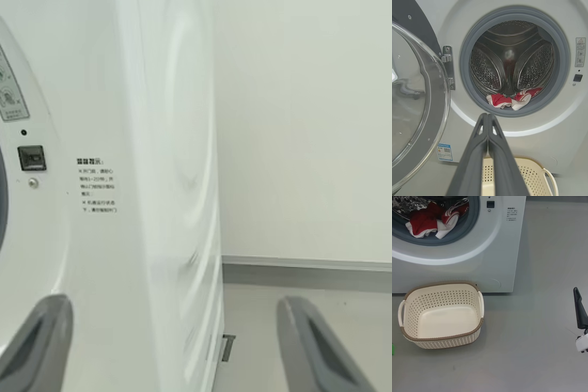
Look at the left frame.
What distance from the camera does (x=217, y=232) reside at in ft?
2.908

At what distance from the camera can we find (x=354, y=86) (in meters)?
0.985

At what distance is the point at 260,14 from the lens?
0.968 m

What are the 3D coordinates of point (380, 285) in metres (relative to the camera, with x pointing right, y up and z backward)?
(0.406, -0.197, -1.188)

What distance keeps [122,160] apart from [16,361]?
0.341 metres

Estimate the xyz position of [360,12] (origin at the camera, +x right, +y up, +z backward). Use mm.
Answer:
(259, 288, -942)

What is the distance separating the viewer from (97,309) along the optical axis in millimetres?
477

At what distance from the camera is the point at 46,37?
0.403m

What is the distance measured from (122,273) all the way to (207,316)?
358mm

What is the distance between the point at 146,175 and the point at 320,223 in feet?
2.318

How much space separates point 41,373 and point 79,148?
35.1cm

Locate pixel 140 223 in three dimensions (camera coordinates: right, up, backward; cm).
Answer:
(-4.7, -2.2, -44.3)

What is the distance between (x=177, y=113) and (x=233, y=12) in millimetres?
482

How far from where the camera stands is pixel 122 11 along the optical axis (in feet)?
1.303

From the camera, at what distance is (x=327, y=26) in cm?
95.8

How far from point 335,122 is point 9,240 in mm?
693

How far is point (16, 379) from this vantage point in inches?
3.36

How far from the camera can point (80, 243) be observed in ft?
1.493
